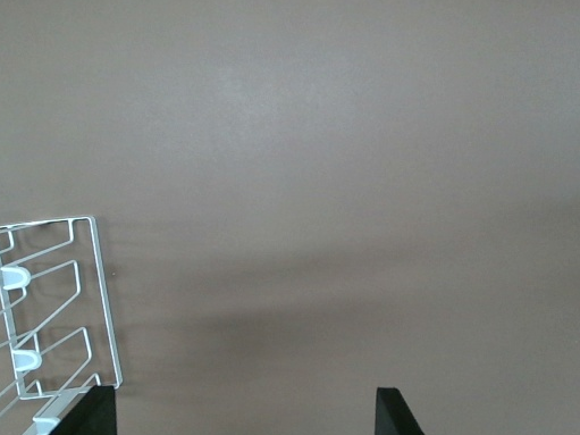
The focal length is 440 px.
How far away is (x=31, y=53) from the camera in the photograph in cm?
50.7

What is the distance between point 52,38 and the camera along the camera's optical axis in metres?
0.506

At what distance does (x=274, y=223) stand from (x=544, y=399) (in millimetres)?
428

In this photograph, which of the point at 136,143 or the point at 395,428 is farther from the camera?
the point at 136,143

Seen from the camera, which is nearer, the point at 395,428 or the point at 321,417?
the point at 395,428

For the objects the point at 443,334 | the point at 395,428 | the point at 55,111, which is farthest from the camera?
the point at 443,334

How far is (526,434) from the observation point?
588mm

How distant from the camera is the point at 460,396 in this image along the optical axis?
1.896ft

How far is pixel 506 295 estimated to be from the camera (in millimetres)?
564

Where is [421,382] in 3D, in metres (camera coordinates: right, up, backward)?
(0.172, -0.215, -0.573)

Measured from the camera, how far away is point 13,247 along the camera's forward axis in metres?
0.533

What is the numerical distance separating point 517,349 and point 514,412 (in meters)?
0.089

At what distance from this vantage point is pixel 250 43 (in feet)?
1.689

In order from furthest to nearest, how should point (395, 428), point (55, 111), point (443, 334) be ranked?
point (443, 334) → point (55, 111) → point (395, 428)

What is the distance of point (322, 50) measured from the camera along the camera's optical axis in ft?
1.702

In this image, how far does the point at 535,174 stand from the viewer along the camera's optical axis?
0.546 m

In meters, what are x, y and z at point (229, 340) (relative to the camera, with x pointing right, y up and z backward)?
(-0.077, -0.157, -0.558)

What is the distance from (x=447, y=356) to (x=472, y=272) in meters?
0.114

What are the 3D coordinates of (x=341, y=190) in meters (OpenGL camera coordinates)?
(0.062, 0.033, -0.539)

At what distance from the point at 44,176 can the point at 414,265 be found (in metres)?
0.469

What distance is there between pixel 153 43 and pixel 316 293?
14.07 inches

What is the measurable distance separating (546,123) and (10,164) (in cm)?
65.0

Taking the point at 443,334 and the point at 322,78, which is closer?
the point at 322,78
